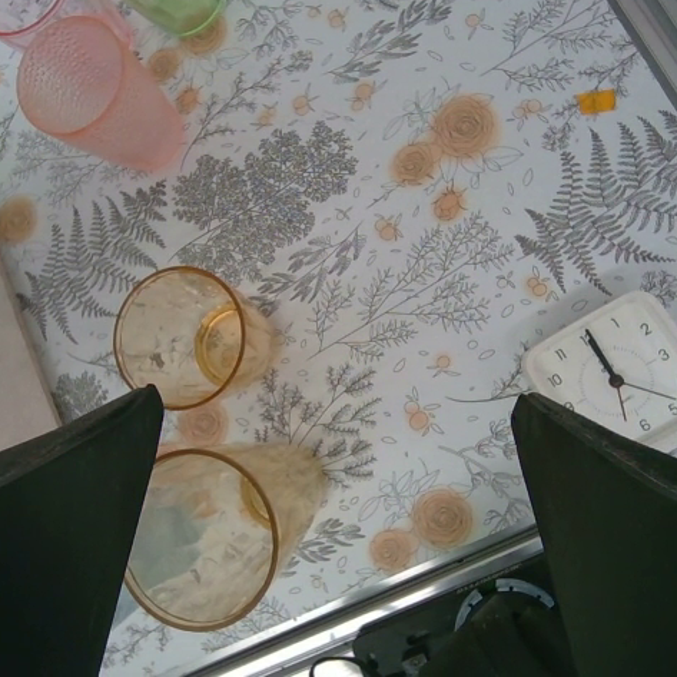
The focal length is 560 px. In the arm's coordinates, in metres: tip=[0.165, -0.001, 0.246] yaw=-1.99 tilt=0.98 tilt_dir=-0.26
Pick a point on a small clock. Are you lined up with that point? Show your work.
Small clock: pixel (623, 368)
Where the gripper would land if lowered vertically: (422, 392)
Error right in the picture: about 0.120 m
Error up in the picture: about 0.015 m
Picture right, in the arm's axes = (cos(yaw), sin(yaw)) = (cos(-1.99), sin(-1.99)) = (-0.407, -0.913)
Picture up, in the arm's axes = (-sin(yaw), cos(yaw)) = (0.913, -0.407)
Move = error right * picture right + error up * picture up = 0.120 * (-0.407, -0.913) + 0.015 * (0.913, -0.407) = (-0.035, -0.116) m
New position = tip + move = (0.165, -0.001) + (-0.035, -0.116) = (0.130, -0.117) m
Length of the move = sqrt((-0.035)^2 + (-0.116)^2) = 0.121 m
Lined up (within 0.02 m)? 0.121 >= 0.02, so no
